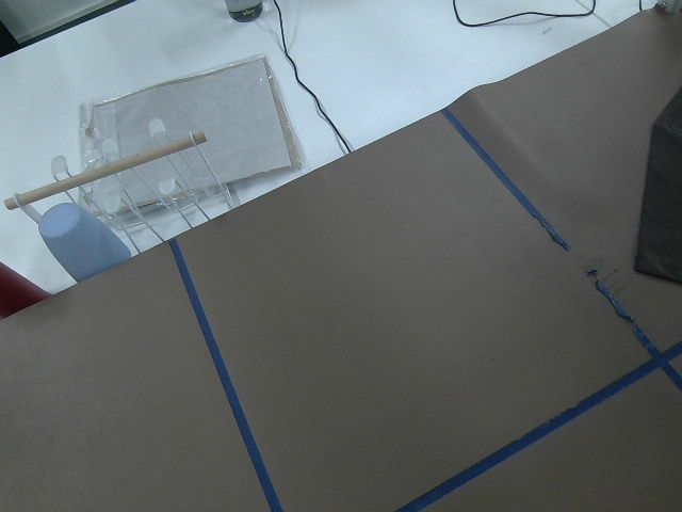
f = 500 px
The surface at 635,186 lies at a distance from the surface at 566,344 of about 224 mm.
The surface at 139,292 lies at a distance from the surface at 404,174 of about 361 mm.
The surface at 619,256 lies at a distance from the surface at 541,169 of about 141 mm.
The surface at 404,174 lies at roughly 638 mm from the camera.
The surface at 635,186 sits 591 mm from the camera.
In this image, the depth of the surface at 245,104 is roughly 859 mm.
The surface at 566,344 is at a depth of 514 mm.
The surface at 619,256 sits 551 mm from the camera.
